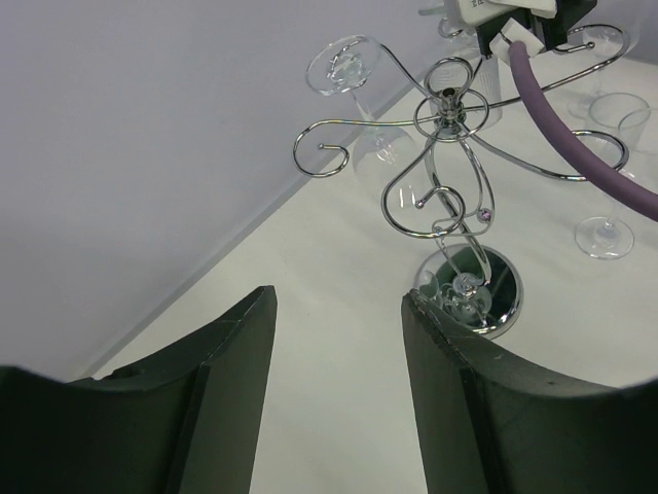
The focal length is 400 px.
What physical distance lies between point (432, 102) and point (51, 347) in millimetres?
684

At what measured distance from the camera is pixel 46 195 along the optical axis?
52.4 centimetres

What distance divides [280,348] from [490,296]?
310 millimetres

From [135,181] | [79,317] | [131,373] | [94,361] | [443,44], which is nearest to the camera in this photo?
[131,373]

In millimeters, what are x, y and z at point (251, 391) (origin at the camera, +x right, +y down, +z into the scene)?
(-23, 40, 113)

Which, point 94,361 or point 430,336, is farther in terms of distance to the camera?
point 94,361

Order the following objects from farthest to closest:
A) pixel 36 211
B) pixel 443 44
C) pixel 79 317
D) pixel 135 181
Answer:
pixel 443 44, pixel 79 317, pixel 135 181, pixel 36 211

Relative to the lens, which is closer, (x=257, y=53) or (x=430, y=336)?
(x=430, y=336)

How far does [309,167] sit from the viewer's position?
79.6 centimetres

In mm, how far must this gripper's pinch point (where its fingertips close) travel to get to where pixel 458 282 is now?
434

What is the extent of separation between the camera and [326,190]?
0.748 metres

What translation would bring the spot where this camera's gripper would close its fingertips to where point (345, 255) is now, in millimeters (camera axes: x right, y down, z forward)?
(18, -6, 509)

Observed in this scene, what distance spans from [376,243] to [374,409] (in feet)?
0.837

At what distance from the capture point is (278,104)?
681mm

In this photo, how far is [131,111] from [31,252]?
9.41 inches

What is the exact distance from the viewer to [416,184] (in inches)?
27.30

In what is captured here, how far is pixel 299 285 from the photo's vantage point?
653 millimetres

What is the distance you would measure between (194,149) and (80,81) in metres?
0.176

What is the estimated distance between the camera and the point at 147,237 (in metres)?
0.651

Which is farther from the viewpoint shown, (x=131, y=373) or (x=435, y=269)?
(x=435, y=269)

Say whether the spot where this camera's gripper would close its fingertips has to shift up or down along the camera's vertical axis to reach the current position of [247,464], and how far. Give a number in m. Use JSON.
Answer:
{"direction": "down", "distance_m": 0.040}

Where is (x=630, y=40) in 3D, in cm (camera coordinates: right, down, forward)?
(54.7, -38.2, 73.3)

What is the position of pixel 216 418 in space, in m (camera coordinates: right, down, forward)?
(-0.024, 0.035, 0.082)

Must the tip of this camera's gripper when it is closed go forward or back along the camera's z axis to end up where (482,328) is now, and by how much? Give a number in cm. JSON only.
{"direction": "forward", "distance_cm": 36.8}

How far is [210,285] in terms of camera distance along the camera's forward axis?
2.327ft

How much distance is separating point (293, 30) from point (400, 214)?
338mm

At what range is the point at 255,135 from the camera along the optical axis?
2.241 ft
